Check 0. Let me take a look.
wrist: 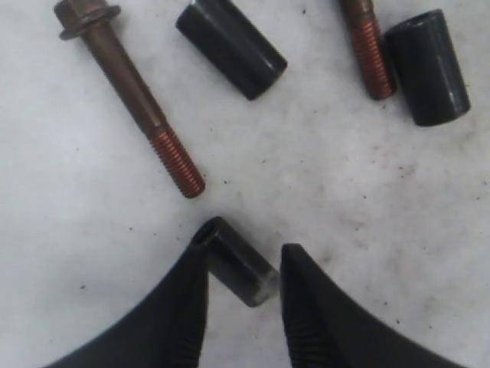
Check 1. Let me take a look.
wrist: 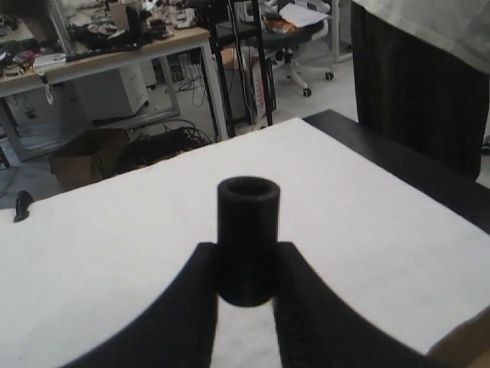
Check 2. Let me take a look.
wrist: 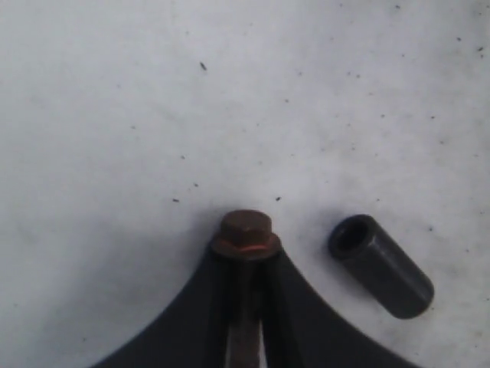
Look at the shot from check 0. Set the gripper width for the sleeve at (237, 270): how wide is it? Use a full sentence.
The estimated width of the sleeve at (237, 270) is 0.7 inches.
